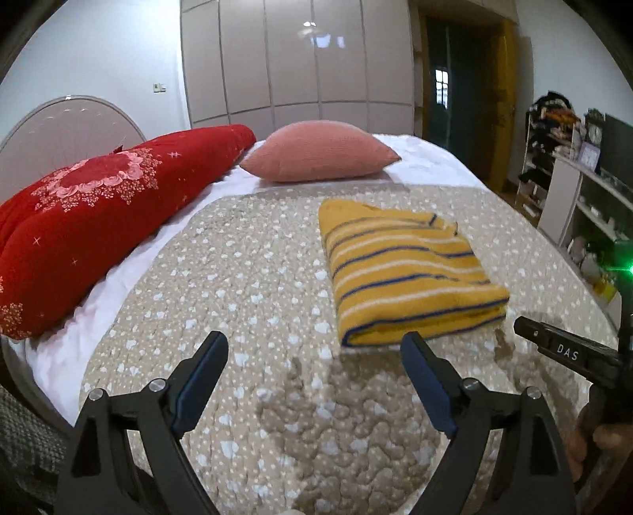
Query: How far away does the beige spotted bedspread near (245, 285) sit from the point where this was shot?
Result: From the lens, the beige spotted bedspread near (245, 285) is about 34cm away.
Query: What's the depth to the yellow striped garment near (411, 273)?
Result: In camera coordinates, the yellow striped garment near (411, 273) has a depth of 23cm.
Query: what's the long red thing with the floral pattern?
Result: a long red pillow
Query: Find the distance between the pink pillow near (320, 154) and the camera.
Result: The pink pillow near (320, 154) sits 59cm from the camera.
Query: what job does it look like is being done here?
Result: folding clothes on a bed
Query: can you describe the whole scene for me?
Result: it's a bedroom with a round-looking bed covered in a beige spotted spread, with a folded yellow striped garment, a pink pillow and a long red floral pillow on it. black gripper jaws reach in from the bottom, and a hand holds a black device at the right. behind the bed there's a shiny panelled headboard, an open doorway and a cluttered shelf unit.
